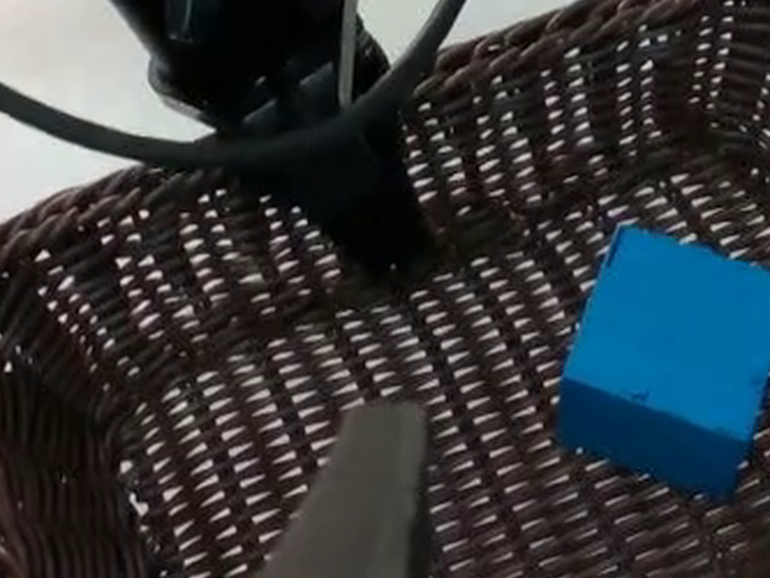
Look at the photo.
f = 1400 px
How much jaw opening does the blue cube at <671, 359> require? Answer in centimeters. 6.4 centimeters
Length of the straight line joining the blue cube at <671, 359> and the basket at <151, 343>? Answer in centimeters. 19.3 centimeters
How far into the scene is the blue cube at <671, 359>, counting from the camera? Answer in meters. 0.481 meters
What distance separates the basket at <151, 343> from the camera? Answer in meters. 0.531 meters
